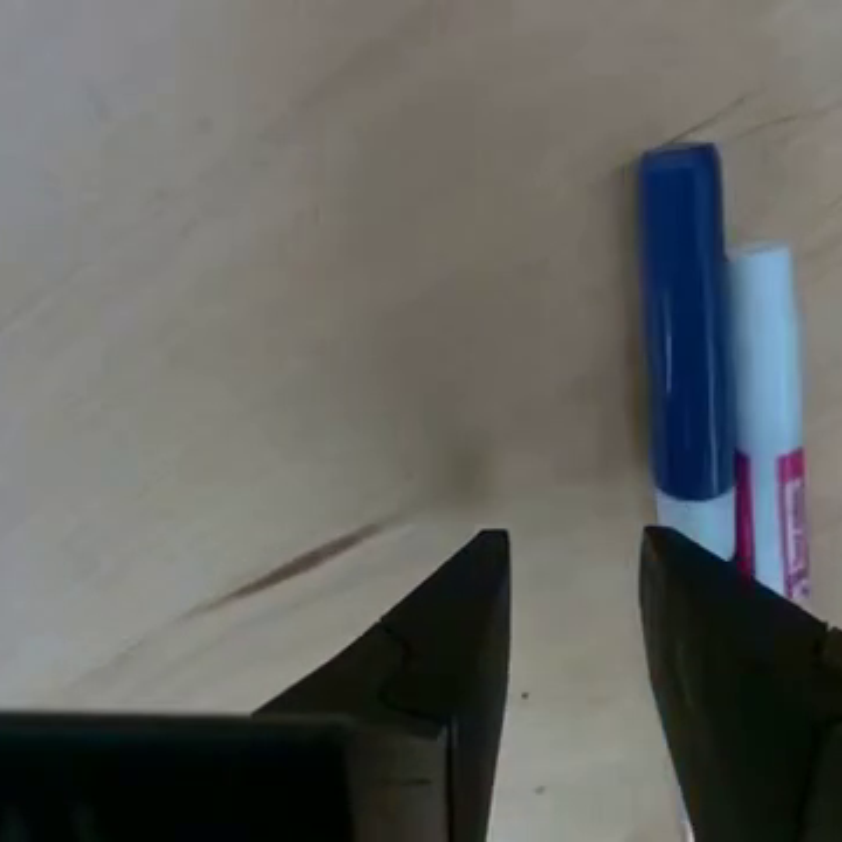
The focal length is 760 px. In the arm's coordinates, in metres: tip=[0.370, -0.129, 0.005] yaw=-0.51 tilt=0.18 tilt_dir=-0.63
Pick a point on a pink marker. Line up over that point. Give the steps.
Pink marker: at (763, 305)
Spot straight below the gripper: (538, 534)
Error right in the image ≈ 0.028 m
Error up in the image ≈ 0.036 m
Image right, in the arm's axes = (cos(yaw), sin(yaw)) = (cos(-0.51), sin(-0.51)) = (0.873, -0.488)
Image up, in the arm's axes = (-sin(yaw), cos(yaw)) = (0.488, 0.873)
Move = error right · image right + error up · image up = 0.028 · (0.873, -0.488) + 0.036 · (0.488, 0.873) = (0.042, 0.018) m
Target = tip + move = (0.370, -0.129) + (0.042, 0.018) = (0.412, -0.111) m
Distance to move = √(0.042² + 0.018²) = 0.046 m
Lined up before the move (within 0.02 m)? 0.046 ≥ 0.02, so no
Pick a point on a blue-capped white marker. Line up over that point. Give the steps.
Blue-capped white marker: at (691, 373)
Spot straight below the gripper: (538, 534)
Error right in the image ≈ 0.018 m
Error up in the image ≈ 0.027 m
Image right, in the arm's axes = (cos(yaw), sin(yaw)) = (cos(-0.51), sin(-0.51)) = (0.873, -0.488)
Image up, in the arm's axes = (-sin(yaw), cos(yaw)) = (0.488, 0.873)
Move = error right · image right + error up · image up = 0.018 · (0.873, -0.488) + 0.027 · (0.488, 0.873) = (0.029, 0.015) m
Target = tip + move = (0.370, -0.129) + (0.029, 0.015) = (0.399, -0.114) m
Distance to move = √(0.029² + 0.015²) = 0.033 m
Lined up before the move (within 0.02 m)? 0.033 ≥ 0.02, so no
